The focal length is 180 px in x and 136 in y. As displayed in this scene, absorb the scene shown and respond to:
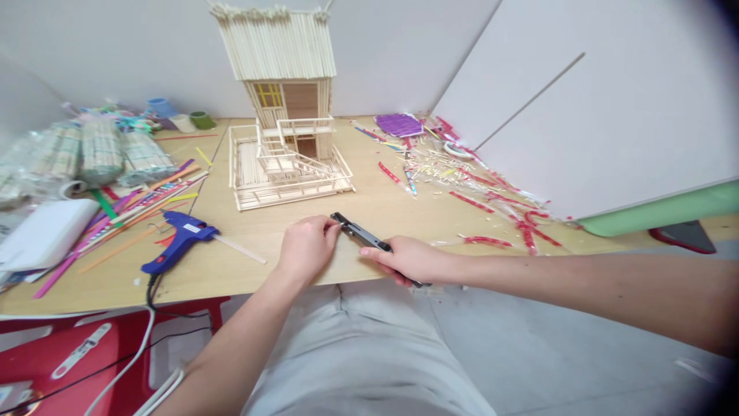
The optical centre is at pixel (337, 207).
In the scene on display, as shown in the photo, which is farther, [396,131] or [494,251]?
[396,131]

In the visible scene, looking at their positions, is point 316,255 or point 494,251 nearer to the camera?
point 316,255

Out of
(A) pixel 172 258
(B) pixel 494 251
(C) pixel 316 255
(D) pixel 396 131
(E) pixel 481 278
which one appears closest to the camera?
(E) pixel 481 278

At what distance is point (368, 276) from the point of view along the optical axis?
28.1 centimetres

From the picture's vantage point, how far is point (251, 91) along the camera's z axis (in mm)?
282

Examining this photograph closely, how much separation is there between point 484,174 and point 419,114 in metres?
0.345

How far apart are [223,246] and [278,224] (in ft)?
0.322

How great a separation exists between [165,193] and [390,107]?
0.713m

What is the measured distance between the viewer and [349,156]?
463 mm

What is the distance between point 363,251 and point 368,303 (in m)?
0.209

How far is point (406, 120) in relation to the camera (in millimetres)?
579

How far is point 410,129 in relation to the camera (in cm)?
54.3

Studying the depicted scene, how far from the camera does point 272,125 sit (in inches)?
13.19

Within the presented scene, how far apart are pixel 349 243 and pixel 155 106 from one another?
619mm

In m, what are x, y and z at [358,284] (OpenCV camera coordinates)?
(0.050, 0.240, 0.422)

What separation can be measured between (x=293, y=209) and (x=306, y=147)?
9.34 inches

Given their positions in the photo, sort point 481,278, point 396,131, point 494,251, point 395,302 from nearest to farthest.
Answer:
point 481,278, point 494,251, point 395,302, point 396,131

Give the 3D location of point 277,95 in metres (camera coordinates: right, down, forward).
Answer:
(-0.099, -0.247, 0.301)

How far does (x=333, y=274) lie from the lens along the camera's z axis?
0.941ft

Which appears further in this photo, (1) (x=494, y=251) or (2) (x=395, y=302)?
(2) (x=395, y=302)

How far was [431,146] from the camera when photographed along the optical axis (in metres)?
0.521

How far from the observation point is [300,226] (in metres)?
0.241

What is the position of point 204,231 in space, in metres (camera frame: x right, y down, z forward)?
(-0.217, 0.053, 0.295)
